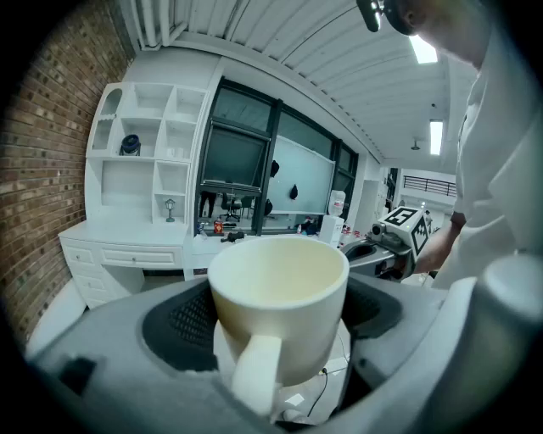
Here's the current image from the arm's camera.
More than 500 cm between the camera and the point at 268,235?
Nope.
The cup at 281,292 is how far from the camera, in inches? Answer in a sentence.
From the viewpoint of this photo, the cup at 281,292 is 4.5 in away.
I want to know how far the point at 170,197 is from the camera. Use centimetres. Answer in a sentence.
The point at 170,197 has a depth from the camera of 101.8 cm.
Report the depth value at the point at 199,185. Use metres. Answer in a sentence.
The range from the camera to the point at 199,185 is 1.425 m.
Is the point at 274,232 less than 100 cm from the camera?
Nope.
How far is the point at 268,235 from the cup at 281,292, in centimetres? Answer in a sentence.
The actual distance between the point at 268,235 and the cup at 281,292 is close to 204.0 cm.
